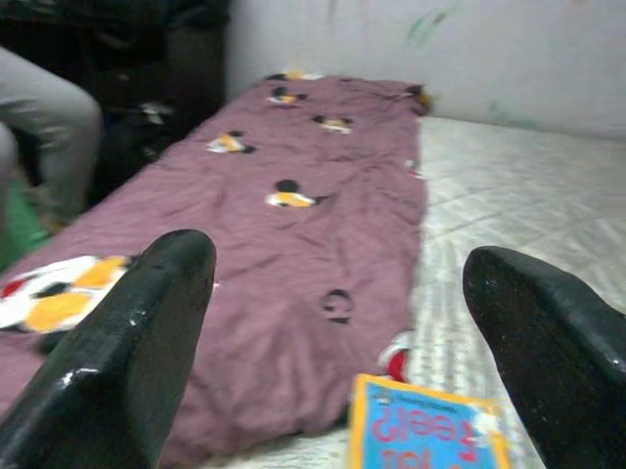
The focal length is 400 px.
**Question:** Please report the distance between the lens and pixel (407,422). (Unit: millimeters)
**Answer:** Estimated at 413 mm.

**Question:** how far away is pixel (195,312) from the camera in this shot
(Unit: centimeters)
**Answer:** Around 9.0 cm.

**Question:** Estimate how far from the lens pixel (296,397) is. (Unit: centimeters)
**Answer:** Close to 40.4 cm.

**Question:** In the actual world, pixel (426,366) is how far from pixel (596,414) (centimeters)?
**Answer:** It's about 46.8 cm.

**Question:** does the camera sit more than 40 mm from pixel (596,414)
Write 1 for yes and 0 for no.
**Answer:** 1

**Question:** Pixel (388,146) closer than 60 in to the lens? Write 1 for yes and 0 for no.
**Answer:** 1

